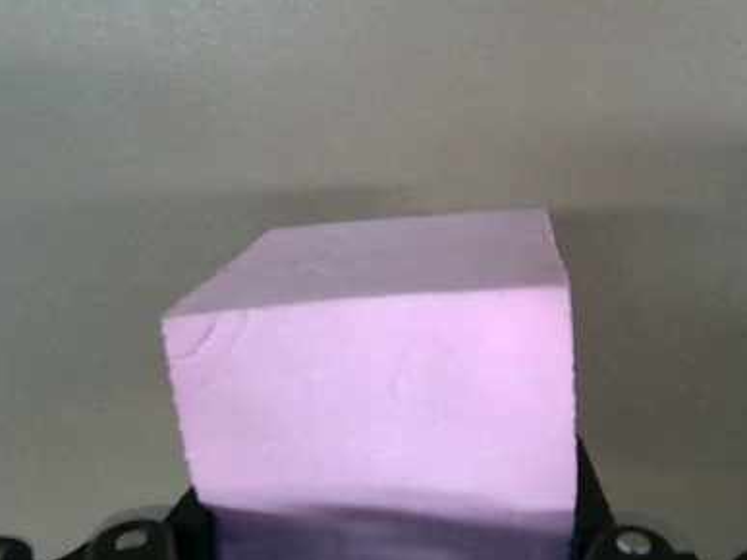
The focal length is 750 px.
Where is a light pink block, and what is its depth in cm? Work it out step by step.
Pixel: (373, 371)
Opposite edges: (185, 446), (574, 420)
Size in the image = √((574 − 185)² + (446 − 420)²) = 390 px
Real size ≈ 6.2 cm
Distance from the camera = focal length × real size ÷ size in the image = 750 × 6.2 ÷ 390 = 11.9 cm
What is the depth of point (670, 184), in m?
0.235
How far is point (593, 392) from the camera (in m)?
0.249
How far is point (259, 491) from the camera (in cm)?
12.2
